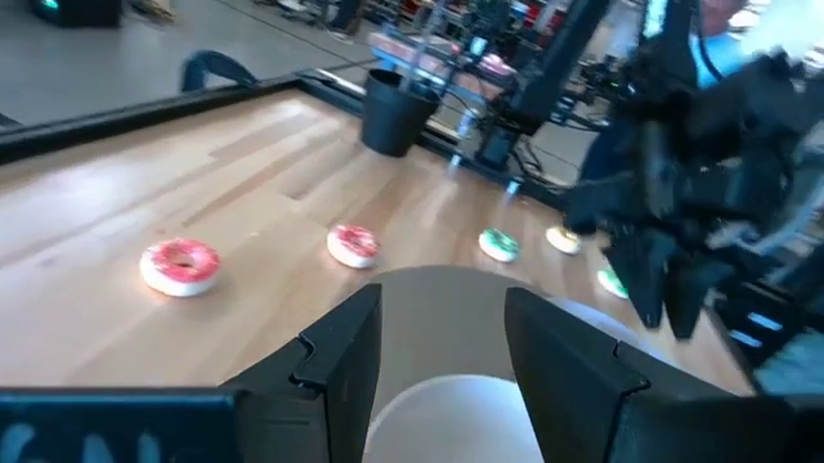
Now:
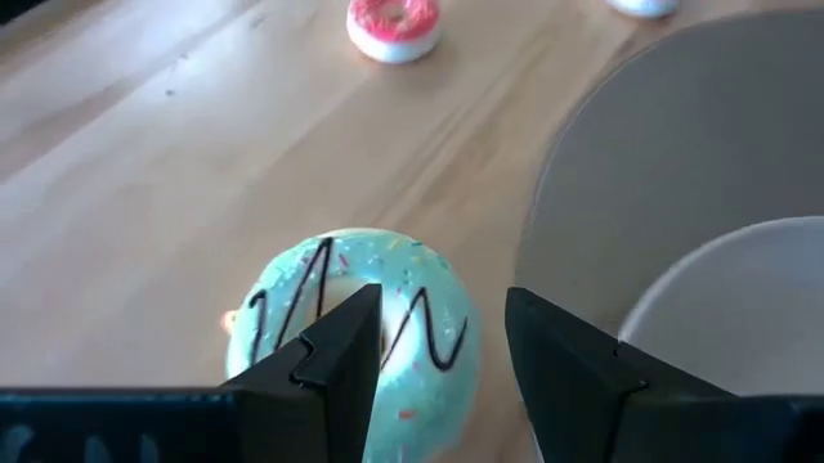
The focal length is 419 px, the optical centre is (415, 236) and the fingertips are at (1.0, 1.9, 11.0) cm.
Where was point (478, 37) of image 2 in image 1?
[248, 279]
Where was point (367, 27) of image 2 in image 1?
[162, 271]
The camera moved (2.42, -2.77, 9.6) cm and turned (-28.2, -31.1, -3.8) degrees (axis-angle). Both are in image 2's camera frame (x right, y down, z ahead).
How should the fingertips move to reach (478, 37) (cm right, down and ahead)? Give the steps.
In image 1: (248, 279)
Lens distortion: small, but the point shifts too little to triangulate reliably
Depth ≈ 23.9 cm
Right of the camera = (x - centre x) * depth / focal length = (478 - 415) * 23.9 / 419 = 3.6 cm
Down from the camera = (y - centre y) * depth / focal length = (37 - 236) * 23.9 / 419 = -11.4 cm
From the fingertips = (right, down, depth) - fingertips = (3.6, -11.4, 23.9) - (1.0, 1.9, 11.0) = (2.6, -13.3, 12.9) cm
Between the fingers? no
